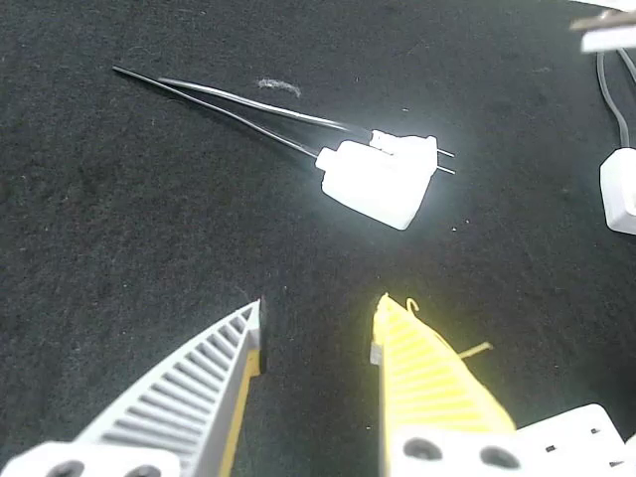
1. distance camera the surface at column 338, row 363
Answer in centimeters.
about 19.1 centimeters
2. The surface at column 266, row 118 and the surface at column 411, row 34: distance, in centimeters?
about 13.6 centimeters
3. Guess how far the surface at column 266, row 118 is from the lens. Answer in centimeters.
about 25.3 centimeters
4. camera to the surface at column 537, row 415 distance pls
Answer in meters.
about 0.195 meters
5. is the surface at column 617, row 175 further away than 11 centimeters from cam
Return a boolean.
true
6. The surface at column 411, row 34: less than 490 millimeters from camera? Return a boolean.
true
